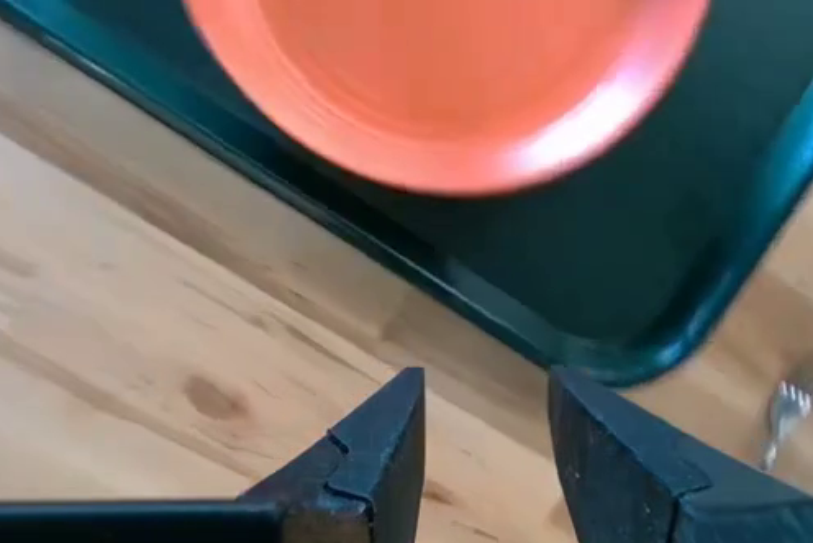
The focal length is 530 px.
> Compute the distance along the gripper's forward axis from the finger tips to the orange-red plate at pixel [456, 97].
Around 19.8 cm forward.
> What is the vertical displacement of the orange-red plate from the gripper axis in the end effector's frame?
I'd say 5.6 cm up.
> how far is the orange-red plate off the gripper centerline, left or right?
From here, 0.4 cm left.
